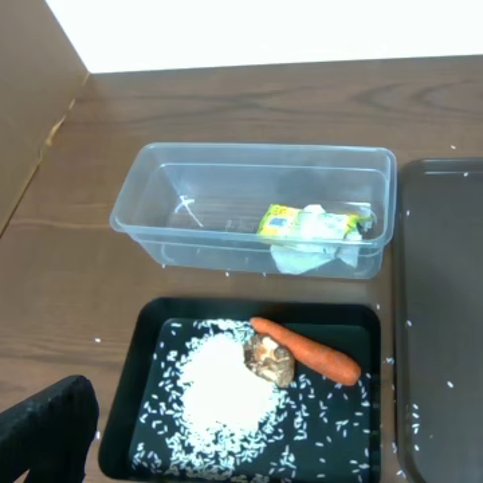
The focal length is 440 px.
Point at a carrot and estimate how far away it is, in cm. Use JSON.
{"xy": [314, 354], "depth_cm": 45.7}
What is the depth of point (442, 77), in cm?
69.8
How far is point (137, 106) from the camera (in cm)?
75.6
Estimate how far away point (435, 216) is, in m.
0.56
